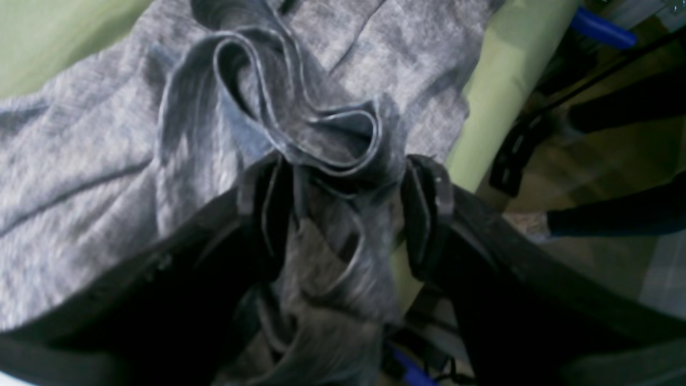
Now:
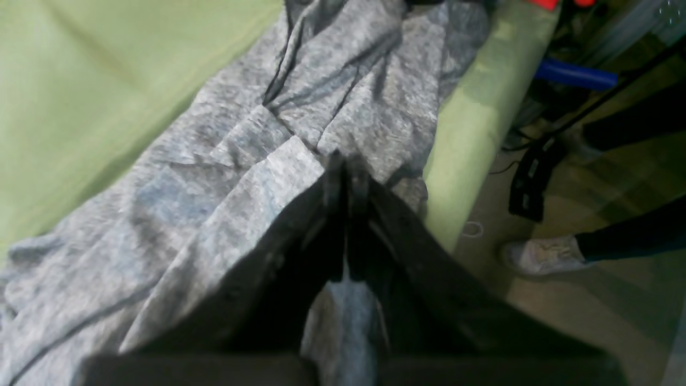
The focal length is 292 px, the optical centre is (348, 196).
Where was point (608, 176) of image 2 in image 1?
[583, 160]
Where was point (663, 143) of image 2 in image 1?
[636, 135]
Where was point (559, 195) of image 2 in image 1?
[536, 174]
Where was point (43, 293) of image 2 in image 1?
[25, 158]
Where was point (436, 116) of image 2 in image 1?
[484, 30]
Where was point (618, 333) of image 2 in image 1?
hidden
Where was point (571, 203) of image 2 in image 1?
[545, 182]
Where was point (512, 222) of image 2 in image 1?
[490, 195]
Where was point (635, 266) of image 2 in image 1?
[593, 245]
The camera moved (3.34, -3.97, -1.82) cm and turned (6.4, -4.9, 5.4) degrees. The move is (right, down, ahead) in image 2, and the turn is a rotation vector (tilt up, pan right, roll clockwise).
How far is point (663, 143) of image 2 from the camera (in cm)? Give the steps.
Same point in image 1: (636, 135)
Lens distortion: too large to triangulate
Estimated depth ≈ 135.4 cm
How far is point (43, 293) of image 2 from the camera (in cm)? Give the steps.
Same point in image 1: (25, 158)
Lens distortion: too large to triangulate
Estimated depth ≈ 14.6 cm
